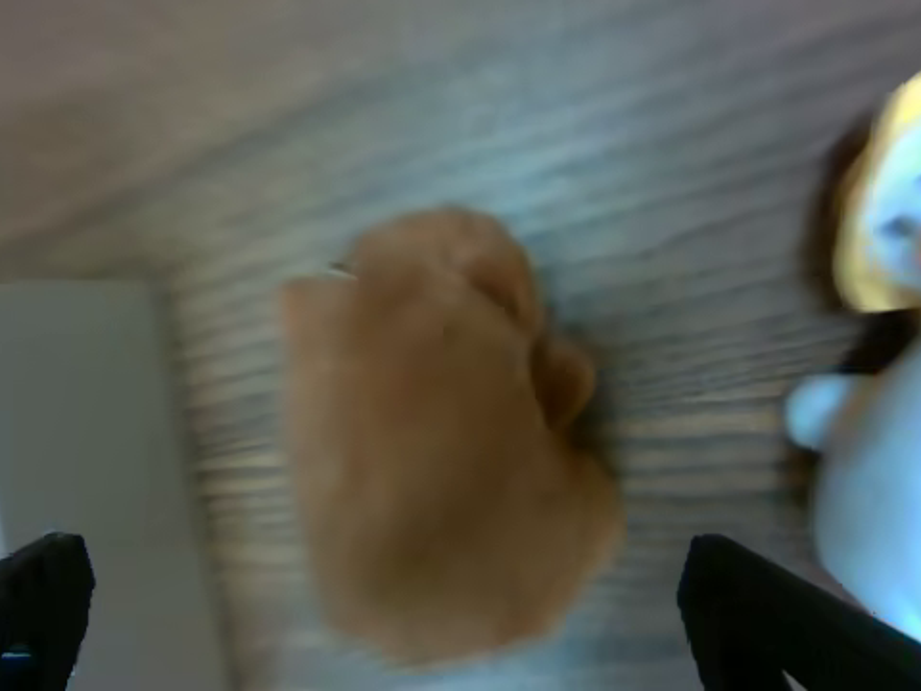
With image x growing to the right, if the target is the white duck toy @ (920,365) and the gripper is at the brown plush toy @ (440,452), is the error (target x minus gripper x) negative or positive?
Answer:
positive
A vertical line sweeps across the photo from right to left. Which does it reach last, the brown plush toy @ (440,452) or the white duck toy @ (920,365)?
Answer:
the brown plush toy
